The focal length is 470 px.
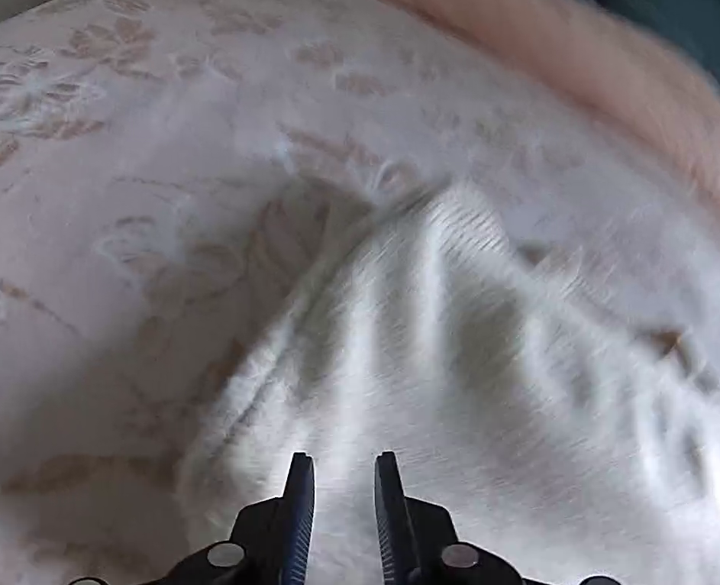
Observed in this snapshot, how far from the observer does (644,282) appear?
16.59 inches

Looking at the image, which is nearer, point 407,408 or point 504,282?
point 407,408

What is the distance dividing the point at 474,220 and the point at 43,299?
0.730ft

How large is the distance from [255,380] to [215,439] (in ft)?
0.09

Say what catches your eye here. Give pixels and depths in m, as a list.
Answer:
- cream knitted sweater (498, 382): 0.198 m
- rolled pink duvet (536, 38): 0.731 m
- pink butterfly-patterned bed cover (1, 227): 0.176 m

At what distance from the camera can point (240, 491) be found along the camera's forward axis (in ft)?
0.40

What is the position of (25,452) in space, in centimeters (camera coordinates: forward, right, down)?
(12.8, -11.9, 5.3)

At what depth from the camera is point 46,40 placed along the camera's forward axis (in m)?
0.29

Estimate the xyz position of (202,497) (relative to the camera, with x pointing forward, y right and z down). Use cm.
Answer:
(12.2, -4.6, 5.9)

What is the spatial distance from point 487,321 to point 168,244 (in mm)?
157

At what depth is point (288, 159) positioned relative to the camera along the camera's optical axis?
0.29 metres

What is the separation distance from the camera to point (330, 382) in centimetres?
16.1

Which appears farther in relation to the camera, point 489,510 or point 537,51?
point 537,51

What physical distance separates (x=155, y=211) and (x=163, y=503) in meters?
0.15

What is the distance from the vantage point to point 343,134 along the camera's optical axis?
340 mm

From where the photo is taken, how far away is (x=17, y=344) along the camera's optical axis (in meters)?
0.15

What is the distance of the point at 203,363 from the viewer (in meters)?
0.18

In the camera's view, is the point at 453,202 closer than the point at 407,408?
No
